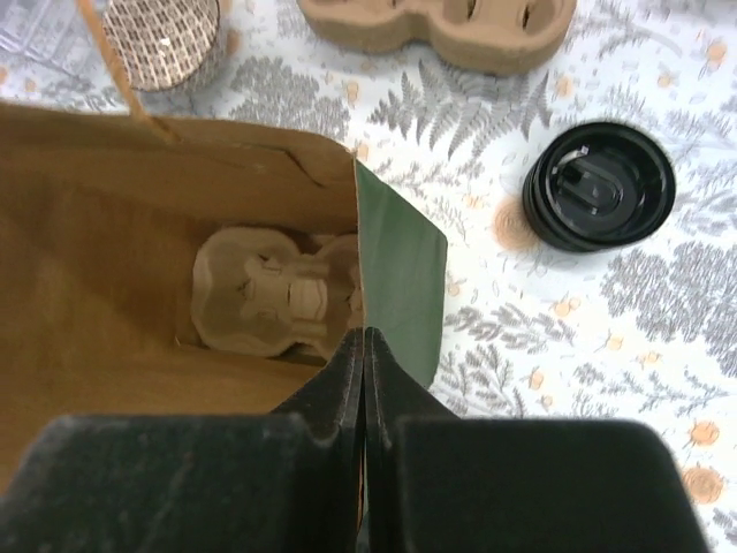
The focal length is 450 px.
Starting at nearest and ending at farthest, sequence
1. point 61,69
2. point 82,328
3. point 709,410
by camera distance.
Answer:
1. point 82,328
2. point 709,410
3. point 61,69

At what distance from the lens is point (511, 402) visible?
1.227 feet

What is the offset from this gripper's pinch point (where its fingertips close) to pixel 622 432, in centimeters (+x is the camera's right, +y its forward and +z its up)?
(2.0, -11.6, 0.8)

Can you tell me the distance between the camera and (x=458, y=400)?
382 mm

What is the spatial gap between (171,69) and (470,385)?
1.341 ft

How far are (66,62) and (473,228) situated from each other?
0.465m

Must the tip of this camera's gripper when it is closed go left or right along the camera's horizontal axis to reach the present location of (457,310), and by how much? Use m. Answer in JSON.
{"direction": "right", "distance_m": 0.077}

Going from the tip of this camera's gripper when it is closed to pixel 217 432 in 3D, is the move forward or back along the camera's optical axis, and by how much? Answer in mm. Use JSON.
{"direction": "back", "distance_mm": 116}

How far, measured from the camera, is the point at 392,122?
406 mm

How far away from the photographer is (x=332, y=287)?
1.085ft

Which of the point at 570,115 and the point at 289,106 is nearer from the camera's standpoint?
the point at 570,115

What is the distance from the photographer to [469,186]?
1.279 ft

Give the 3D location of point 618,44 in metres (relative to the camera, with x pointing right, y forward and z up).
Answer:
(0.208, 0.372, 0.197)

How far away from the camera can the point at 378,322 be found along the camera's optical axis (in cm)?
15.3

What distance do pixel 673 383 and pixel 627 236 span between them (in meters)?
0.139

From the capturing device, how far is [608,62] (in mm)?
372

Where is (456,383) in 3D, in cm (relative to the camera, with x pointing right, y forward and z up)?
(7.4, 38.4, -8.6)

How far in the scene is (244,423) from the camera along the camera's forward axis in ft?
0.109

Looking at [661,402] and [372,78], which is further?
[372,78]

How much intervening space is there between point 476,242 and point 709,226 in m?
0.180

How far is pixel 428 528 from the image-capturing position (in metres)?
0.029

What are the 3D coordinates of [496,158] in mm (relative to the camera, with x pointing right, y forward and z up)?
(110, 386, 105)

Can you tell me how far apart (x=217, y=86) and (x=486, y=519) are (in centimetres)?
48.9

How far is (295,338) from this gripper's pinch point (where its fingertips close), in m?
0.199

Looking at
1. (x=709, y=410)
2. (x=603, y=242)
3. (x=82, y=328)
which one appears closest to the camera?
(x=82, y=328)
